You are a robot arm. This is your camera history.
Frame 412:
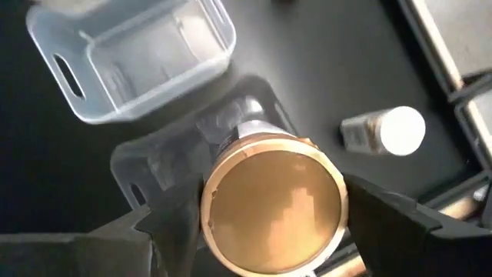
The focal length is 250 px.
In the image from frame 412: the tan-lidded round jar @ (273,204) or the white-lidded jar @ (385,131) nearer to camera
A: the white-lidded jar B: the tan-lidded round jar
B
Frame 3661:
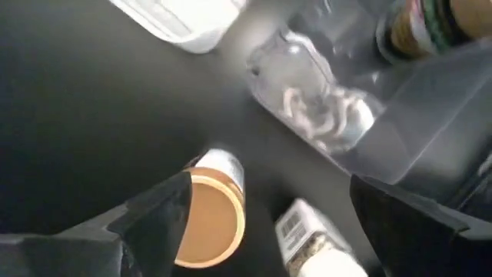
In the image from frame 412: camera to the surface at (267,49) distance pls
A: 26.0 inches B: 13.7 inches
B
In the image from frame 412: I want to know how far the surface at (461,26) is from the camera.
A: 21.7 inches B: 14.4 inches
B
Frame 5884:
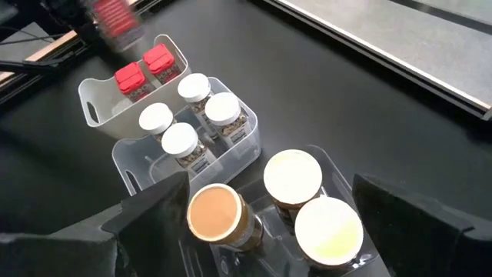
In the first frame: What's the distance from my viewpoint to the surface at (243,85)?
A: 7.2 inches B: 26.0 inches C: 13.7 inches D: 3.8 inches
C
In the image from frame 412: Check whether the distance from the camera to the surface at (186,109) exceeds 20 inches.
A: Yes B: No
B
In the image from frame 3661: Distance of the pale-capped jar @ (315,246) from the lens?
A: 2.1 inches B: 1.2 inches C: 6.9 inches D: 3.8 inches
C
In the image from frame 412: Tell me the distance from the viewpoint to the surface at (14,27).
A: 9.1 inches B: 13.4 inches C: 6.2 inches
B
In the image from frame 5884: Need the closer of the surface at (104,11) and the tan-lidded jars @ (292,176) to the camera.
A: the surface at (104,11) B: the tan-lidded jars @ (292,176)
B
